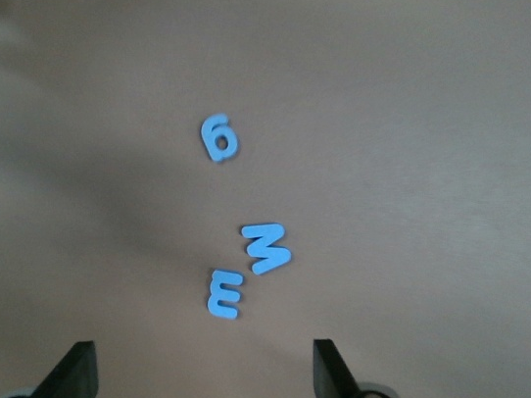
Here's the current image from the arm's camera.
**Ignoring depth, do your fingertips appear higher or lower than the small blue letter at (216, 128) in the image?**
The fingertips are lower in the image.

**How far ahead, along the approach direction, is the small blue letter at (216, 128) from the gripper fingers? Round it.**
Around 14 cm to go.

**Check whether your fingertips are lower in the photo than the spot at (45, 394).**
No.

